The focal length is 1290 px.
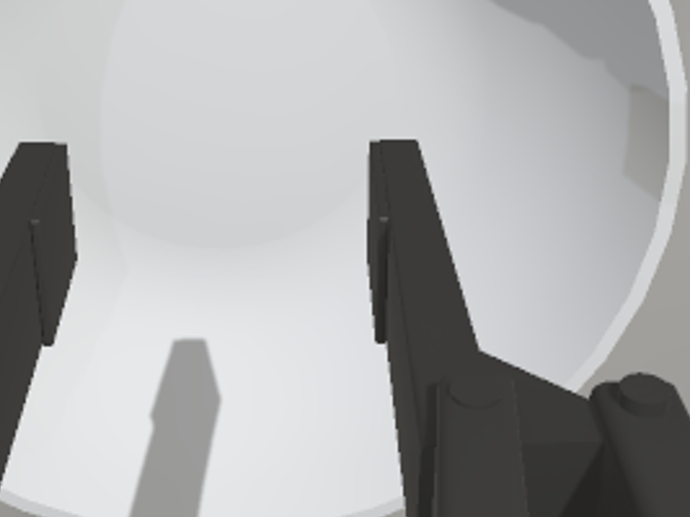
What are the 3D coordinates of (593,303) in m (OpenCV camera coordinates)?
(0.047, 0.008, 0.251)

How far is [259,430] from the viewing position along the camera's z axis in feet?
0.911

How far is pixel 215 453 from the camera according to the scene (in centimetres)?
27.6

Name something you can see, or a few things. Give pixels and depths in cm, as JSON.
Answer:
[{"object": "bowl", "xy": [205, 84], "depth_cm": 25.7}]

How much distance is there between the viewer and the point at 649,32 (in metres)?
0.219

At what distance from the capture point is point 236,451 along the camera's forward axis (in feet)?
0.906

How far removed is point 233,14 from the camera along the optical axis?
0.817 feet

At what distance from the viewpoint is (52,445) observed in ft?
0.878

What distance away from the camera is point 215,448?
0.906 ft

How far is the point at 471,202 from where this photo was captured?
0.266 m
